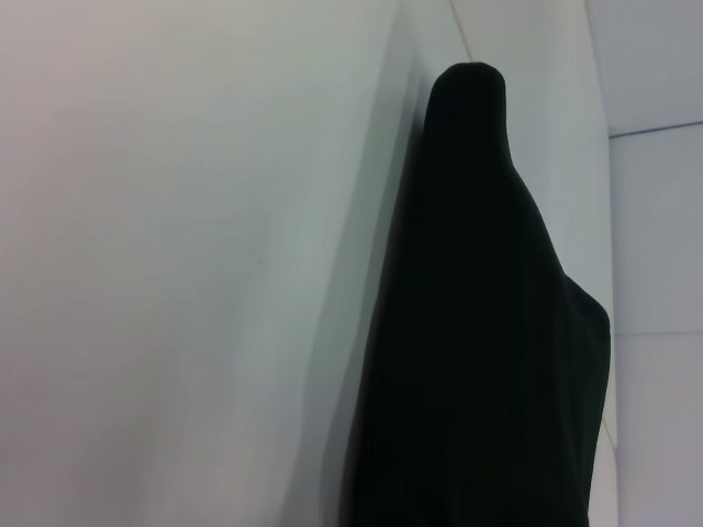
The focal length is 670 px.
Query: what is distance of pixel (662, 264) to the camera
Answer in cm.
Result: 97.5 centimetres
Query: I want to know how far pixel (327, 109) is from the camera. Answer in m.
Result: 0.217 metres
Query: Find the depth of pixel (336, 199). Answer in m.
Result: 0.217 metres
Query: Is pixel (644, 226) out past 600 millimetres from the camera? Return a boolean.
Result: true
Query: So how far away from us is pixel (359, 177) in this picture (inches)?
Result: 9.2 inches
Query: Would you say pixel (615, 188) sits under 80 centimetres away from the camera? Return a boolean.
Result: false
